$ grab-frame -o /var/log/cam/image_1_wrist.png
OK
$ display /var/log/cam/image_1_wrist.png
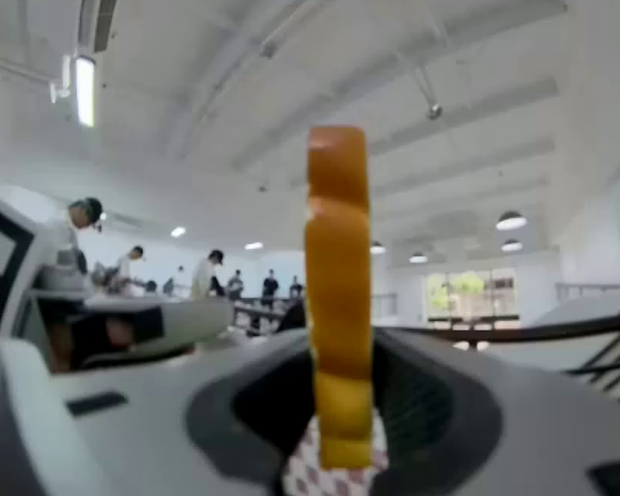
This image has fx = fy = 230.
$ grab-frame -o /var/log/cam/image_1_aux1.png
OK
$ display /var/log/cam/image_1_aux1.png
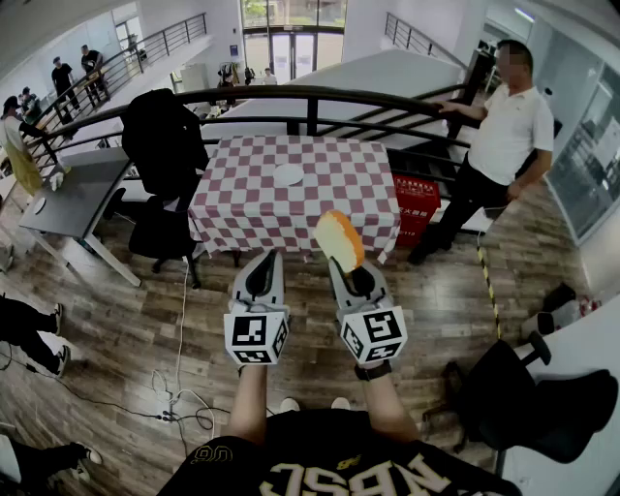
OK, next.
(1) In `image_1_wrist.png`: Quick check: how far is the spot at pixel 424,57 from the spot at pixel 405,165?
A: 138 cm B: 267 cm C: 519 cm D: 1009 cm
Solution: B
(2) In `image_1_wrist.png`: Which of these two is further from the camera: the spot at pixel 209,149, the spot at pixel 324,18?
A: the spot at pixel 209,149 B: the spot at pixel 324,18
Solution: A
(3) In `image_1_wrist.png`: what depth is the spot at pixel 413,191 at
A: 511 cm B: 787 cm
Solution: A
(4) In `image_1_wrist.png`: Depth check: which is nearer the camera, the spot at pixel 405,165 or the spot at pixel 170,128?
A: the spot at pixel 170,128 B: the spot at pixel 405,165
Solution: A
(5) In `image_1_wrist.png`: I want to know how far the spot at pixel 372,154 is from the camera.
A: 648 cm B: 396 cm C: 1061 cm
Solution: B
